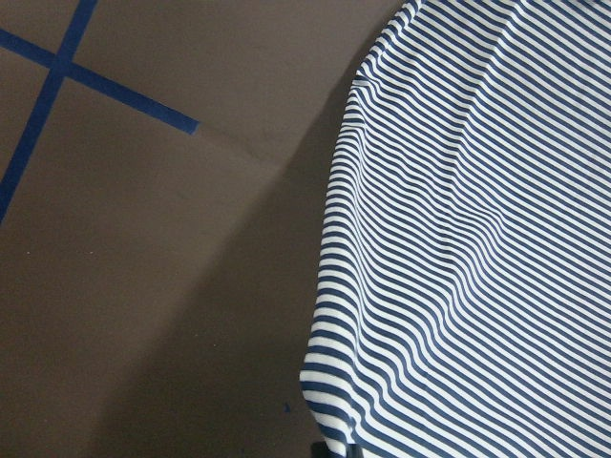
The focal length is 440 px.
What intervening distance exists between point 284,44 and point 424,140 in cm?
11.0

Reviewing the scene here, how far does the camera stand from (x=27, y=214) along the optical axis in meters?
0.274

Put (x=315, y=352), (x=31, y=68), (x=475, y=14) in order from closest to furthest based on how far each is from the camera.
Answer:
(x=315, y=352)
(x=31, y=68)
(x=475, y=14)

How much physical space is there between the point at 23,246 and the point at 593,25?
0.415 m

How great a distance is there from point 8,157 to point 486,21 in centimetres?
32.5

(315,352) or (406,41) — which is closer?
(315,352)

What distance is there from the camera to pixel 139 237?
11.20 inches

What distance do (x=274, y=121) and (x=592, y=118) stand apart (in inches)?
9.06

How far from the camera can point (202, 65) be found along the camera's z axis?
11.23 inches

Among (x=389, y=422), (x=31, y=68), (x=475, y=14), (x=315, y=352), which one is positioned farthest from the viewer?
(x=475, y=14)

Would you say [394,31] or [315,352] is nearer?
[315,352]

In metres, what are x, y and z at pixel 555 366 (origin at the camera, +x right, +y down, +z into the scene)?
(0.162, 0.088, 0.287)

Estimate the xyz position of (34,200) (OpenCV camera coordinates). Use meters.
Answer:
(-0.168, -0.019, 0.275)

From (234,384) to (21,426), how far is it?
131 mm

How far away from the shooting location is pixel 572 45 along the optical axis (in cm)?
31.8

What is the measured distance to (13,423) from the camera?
0.270 m

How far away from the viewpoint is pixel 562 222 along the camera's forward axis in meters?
0.310

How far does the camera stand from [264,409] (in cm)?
28.8

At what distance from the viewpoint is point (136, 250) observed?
28.3 cm

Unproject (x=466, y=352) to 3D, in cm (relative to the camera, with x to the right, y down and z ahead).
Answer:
(9.9, 7.4, 27.3)

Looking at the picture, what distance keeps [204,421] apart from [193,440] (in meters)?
0.014

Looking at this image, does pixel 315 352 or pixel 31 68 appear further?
pixel 31 68

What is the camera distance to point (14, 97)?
0.895 feet
